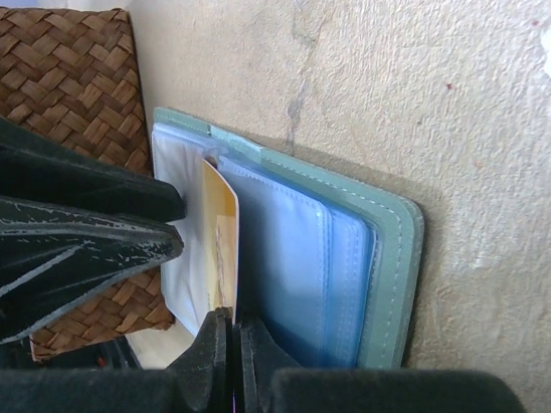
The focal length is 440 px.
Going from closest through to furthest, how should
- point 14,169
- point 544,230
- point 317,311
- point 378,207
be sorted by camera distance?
point 544,230, point 378,207, point 317,311, point 14,169

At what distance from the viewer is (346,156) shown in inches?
4.24

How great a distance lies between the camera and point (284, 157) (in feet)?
0.418

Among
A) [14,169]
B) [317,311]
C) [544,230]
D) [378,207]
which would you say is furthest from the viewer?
[14,169]

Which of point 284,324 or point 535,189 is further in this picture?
point 284,324

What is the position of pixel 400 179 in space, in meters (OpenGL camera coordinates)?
(0.026, 0.006, -0.095)

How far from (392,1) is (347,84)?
2.0 cm

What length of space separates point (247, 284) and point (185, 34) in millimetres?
105

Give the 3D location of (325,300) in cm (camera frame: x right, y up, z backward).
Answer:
(1.3, -2.5, -11.7)

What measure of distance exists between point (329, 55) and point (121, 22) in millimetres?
169

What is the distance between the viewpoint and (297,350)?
131mm

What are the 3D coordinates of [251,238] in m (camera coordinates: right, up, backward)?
(-0.008, -0.011, -0.146)

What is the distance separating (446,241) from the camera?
8.7 cm

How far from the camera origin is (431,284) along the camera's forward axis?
92mm

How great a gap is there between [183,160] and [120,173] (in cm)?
3.0

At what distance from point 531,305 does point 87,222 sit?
5.13 inches

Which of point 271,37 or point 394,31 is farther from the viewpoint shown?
point 271,37

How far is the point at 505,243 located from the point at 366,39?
0.051 m

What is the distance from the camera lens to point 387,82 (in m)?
0.094

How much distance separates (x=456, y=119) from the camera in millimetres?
81

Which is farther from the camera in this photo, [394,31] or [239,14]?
[239,14]

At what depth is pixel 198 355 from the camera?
0.095 metres

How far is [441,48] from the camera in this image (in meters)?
0.082
